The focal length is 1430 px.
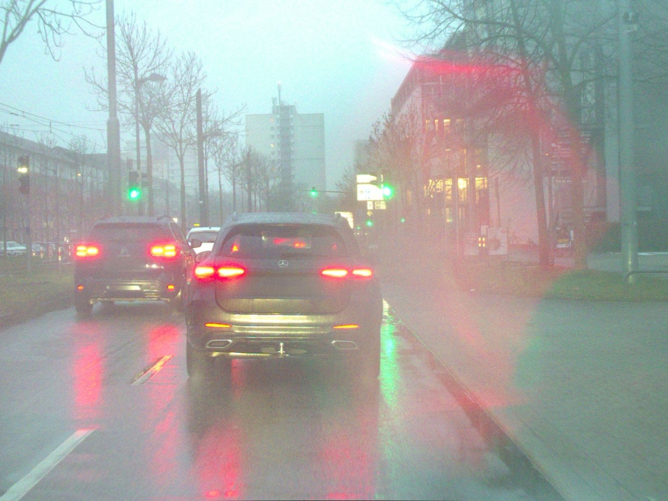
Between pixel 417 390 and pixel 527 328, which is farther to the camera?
pixel 527 328

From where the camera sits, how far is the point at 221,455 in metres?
12.6

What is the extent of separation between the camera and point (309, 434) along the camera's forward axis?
497 inches

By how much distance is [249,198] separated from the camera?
1275cm

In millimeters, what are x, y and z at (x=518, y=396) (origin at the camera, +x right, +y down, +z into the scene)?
(1574, 1238, 12229)

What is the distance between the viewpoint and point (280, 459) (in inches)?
495

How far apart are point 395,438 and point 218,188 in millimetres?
2696

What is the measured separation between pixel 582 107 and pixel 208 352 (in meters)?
20.3

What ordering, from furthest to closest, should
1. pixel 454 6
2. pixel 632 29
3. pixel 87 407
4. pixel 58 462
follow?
pixel 454 6 → pixel 632 29 → pixel 87 407 → pixel 58 462

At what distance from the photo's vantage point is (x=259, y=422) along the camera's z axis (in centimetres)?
1274

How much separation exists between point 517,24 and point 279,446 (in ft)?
65.7

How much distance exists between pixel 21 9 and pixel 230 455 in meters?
17.2

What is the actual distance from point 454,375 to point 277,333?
1.61m

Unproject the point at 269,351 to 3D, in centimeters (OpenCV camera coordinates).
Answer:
(-57, 89, 1272)

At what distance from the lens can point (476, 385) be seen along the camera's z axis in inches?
501

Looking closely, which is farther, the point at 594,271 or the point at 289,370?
the point at 594,271

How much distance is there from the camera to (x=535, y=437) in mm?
9920

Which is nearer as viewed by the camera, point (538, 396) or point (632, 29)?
point (538, 396)

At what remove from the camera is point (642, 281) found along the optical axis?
92.9 feet

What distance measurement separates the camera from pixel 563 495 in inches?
314

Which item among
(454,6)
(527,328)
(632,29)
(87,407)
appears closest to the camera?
(87,407)

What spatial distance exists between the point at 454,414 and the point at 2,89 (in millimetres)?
15975

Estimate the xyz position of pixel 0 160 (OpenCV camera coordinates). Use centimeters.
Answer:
(-608, -162, 2607)
